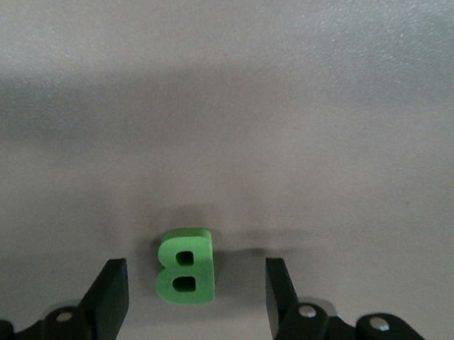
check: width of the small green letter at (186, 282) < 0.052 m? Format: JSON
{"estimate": true}

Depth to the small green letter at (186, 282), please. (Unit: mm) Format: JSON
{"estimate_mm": 163}

